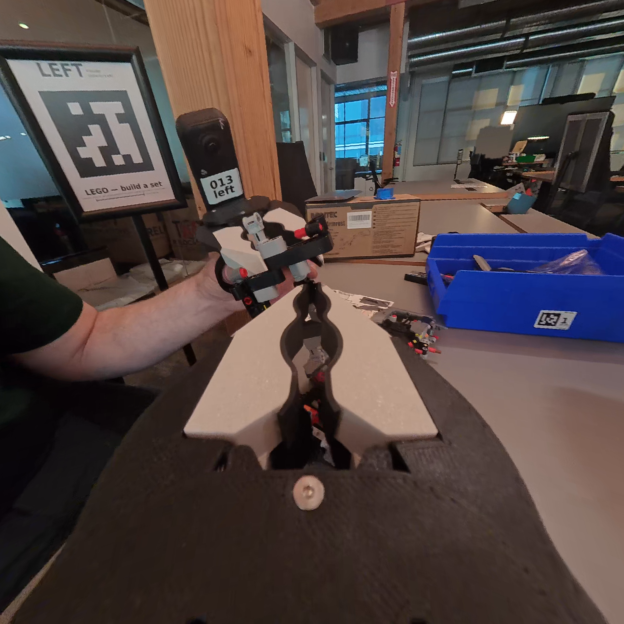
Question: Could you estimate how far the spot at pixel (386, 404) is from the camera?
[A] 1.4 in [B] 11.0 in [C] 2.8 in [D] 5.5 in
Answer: C

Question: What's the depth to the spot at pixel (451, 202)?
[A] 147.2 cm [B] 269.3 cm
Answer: A

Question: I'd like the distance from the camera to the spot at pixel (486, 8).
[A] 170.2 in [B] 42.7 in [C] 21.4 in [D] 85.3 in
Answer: A

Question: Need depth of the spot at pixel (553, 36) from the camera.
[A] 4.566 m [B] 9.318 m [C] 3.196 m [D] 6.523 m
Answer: A

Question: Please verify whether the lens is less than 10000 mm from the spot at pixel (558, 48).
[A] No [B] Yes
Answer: B

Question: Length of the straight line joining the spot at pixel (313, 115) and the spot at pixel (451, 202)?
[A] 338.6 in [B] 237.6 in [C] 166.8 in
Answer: C

